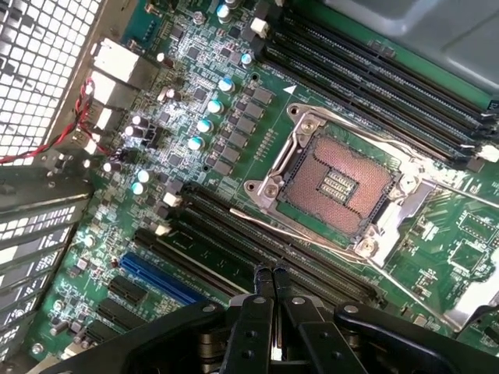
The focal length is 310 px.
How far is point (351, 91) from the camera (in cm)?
18.6
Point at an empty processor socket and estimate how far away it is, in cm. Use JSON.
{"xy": [336, 183], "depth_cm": 19.4}
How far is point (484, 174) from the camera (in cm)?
18.1
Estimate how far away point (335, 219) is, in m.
0.195
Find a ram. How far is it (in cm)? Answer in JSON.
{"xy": [214, 251], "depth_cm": 20.1}
